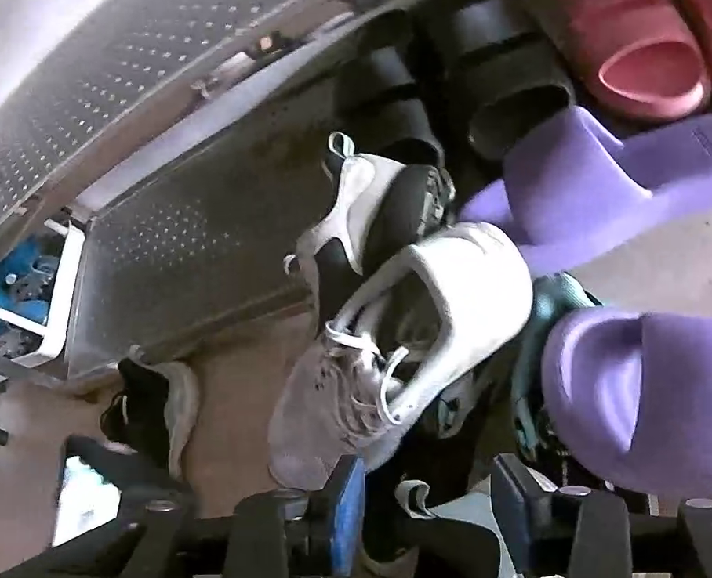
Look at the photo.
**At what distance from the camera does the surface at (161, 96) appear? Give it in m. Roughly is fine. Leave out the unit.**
0.34

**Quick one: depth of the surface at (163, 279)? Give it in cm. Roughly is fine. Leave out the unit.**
71

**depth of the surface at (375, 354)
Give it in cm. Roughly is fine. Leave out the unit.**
34

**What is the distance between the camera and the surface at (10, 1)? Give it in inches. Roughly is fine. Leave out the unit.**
22

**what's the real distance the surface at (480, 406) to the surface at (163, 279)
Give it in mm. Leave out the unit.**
475

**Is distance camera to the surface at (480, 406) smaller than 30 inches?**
yep

